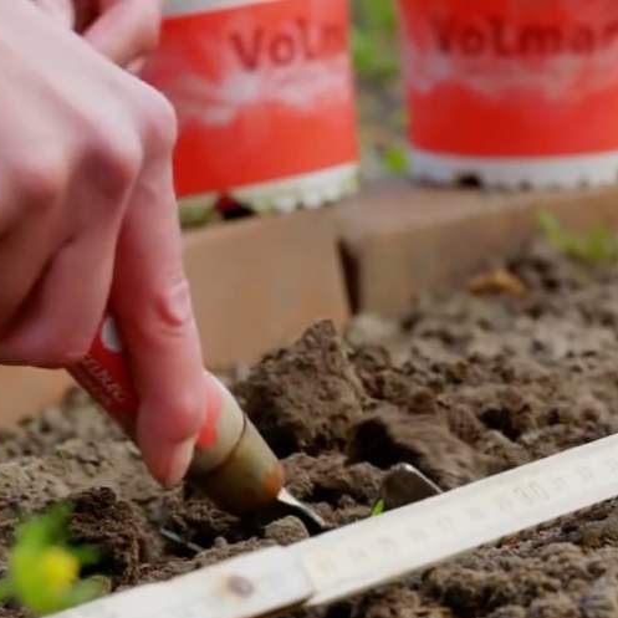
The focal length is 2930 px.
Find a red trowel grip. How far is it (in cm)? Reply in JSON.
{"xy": [218, 438], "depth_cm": 88.6}
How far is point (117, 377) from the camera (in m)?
0.848
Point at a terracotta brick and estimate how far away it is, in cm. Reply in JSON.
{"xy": [502, 223], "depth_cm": 127.8}
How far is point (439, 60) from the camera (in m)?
1.287
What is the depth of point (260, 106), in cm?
118.8
